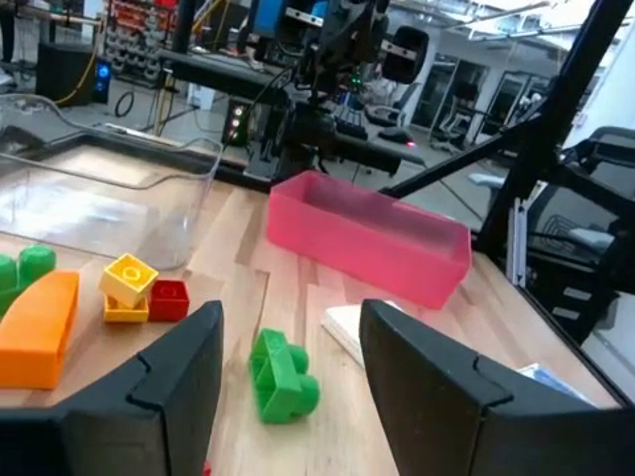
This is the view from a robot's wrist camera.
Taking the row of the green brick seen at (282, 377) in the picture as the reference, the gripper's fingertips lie above it.
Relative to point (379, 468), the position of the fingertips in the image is higher.
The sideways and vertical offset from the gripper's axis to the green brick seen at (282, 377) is 6 millimeters right and 125 millimeters down.
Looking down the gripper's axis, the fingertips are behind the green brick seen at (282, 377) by 139 millimeters.
